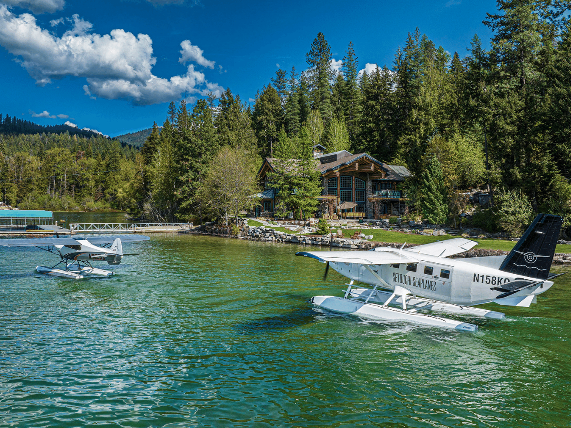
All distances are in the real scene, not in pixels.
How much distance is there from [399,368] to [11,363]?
11238mm

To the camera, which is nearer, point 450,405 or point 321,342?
point 450,405

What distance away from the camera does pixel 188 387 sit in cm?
890

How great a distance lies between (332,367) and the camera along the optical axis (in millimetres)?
10122

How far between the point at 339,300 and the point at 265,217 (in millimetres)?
46534

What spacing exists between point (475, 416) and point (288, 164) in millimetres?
50403

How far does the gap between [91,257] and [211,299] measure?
9.59 metres

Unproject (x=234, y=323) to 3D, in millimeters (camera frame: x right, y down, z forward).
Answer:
(-2055, 4401, 14059)

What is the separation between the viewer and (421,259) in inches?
556

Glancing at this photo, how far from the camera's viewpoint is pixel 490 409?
25.9ft

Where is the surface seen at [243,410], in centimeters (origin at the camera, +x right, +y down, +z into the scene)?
(-95, 442, 786)

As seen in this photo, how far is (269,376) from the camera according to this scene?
9.56 meters

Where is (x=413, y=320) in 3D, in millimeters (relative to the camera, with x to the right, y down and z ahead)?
(5092, 4234, 13920)

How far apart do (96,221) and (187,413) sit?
82.1m

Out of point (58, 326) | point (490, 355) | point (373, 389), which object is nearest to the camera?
point (373, 389)

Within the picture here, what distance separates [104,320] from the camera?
1428 cm

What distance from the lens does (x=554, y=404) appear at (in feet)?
26.6

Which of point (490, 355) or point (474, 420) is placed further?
point (490, 355)

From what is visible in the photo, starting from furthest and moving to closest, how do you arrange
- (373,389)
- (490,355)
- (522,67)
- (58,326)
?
(522,67), (58,326), (490,355), (373,389)

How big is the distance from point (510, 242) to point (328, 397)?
1212 inches

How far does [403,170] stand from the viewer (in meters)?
62.7

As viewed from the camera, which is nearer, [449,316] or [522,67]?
[449,316]

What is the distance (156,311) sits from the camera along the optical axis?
15.6m
